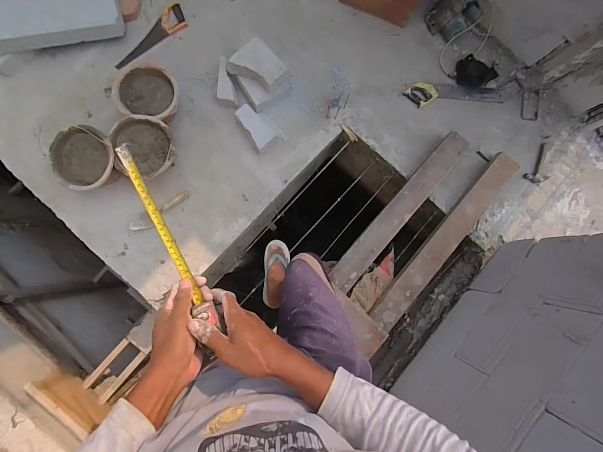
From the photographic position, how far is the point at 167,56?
142.3 cm

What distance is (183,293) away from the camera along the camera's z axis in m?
0.437

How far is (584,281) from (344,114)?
1088mm

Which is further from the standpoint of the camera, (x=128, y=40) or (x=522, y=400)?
(x=128, y=40)

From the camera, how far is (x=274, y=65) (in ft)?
4.250

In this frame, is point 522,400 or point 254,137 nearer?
point 522,400

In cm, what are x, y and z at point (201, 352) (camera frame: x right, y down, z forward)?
(-14.5, 18.4, 43.9)

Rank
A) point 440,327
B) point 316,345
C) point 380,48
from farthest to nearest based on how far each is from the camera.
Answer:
point 380,48
point 440,327
point 316,345

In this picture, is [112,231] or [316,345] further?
[112,231]

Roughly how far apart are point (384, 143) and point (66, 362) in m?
2.125

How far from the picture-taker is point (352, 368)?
1.738 ft

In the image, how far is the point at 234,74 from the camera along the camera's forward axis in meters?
1.352

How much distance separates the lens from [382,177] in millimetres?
1514

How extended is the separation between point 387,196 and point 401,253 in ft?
1.031

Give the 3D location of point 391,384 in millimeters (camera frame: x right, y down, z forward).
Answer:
(399, 697, 1332)

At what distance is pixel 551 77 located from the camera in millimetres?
1467

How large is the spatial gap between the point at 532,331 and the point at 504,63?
1.303 m

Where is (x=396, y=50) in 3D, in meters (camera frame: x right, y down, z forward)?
(0.470, -0.866, 1.490)

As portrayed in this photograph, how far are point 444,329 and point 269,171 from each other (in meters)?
1.035

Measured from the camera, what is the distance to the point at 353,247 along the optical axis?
1371 millimetres

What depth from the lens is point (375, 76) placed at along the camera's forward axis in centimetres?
148.9

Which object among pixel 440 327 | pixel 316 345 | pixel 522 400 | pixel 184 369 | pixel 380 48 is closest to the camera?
pixel 184 369

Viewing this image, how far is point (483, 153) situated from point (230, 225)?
124.4cm
